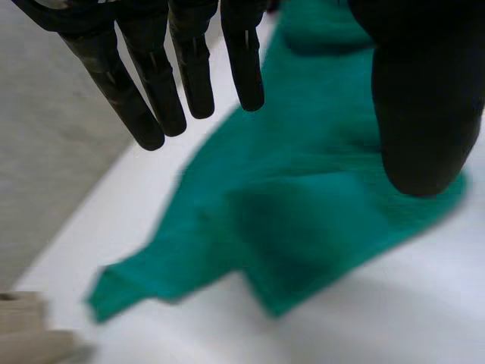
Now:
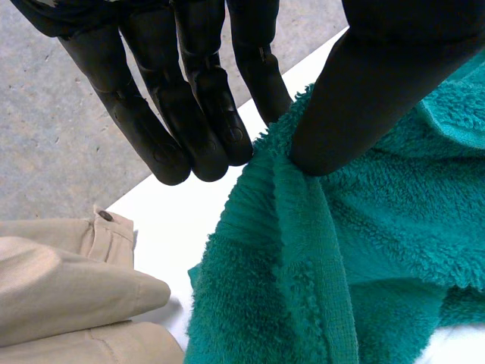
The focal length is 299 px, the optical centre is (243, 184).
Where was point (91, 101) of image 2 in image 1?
out of view
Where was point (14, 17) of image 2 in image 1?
out of view
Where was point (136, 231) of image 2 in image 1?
[45, 300]
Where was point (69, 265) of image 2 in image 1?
out of view
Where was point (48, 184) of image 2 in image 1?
out of view
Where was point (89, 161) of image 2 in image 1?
out of view
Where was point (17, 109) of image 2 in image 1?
out of view
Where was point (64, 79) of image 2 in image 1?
out of view
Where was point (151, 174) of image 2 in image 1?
[52, 239]
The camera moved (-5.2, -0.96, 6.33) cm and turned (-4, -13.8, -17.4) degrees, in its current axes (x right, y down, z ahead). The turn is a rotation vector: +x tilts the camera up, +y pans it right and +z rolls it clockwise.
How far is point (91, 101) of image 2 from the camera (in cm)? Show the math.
Same point in image 1: out of view, so can't triangulate
Depth ~ 52.0 cm
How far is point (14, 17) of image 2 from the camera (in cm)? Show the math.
Same point in image 1: out of view, so can't triangulate
Depth ~ 44.3 cm
